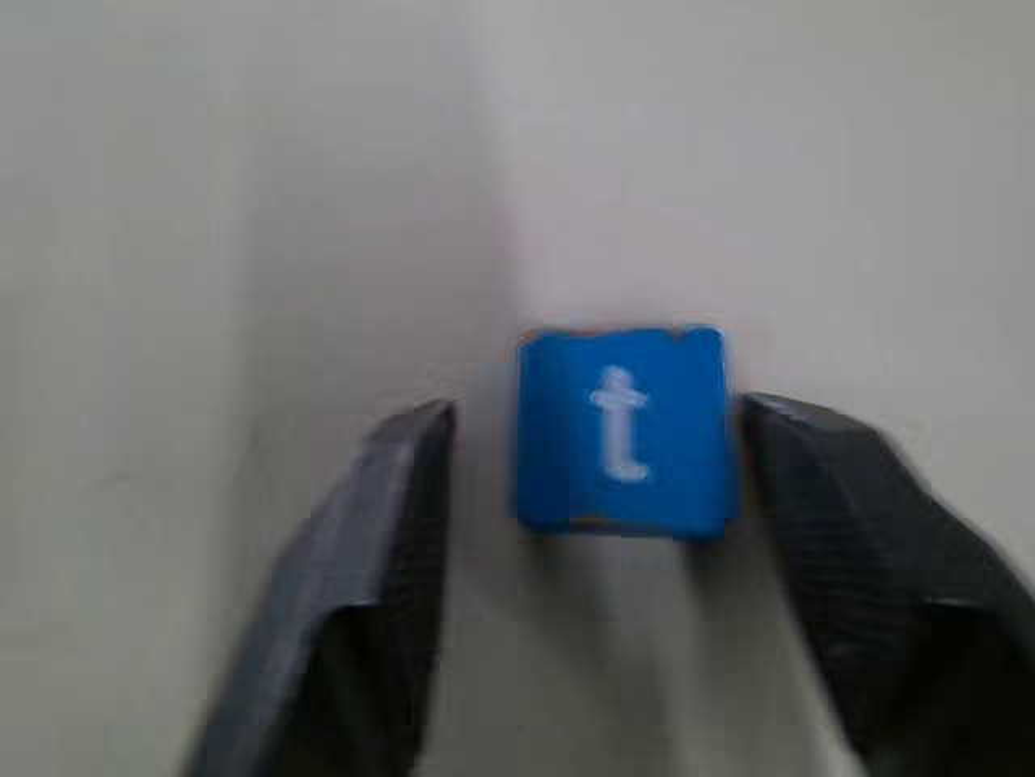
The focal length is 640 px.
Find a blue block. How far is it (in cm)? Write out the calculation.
Location: (623, 452)
Opposite edges: (516, 433), (730, 433)
Apparent size = 730 - 516 = 214 px
True size ≈ 3.2 cm
Distance from the camera = focal length * true size / apparent size = 640 * 3.2 / 214 = 9.6 cm
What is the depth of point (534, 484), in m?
0.097
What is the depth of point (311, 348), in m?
0.116
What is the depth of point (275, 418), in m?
0.111
